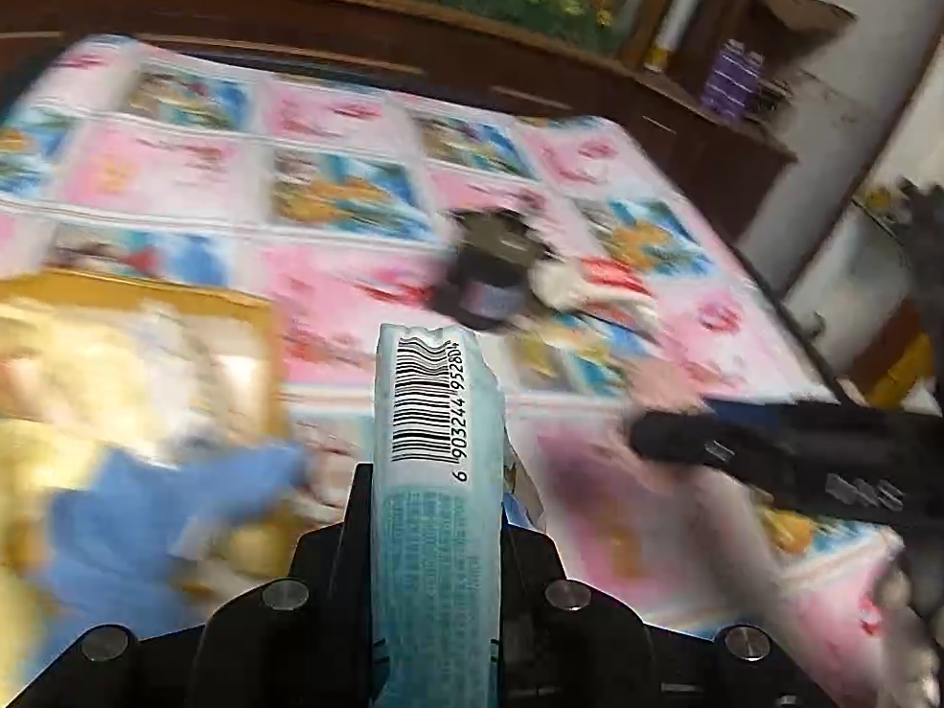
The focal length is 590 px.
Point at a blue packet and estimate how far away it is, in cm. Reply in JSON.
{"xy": [435, 552], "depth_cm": 8.3}
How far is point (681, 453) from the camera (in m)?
0.20
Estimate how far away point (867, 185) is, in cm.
104.9
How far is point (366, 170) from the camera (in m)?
0.49
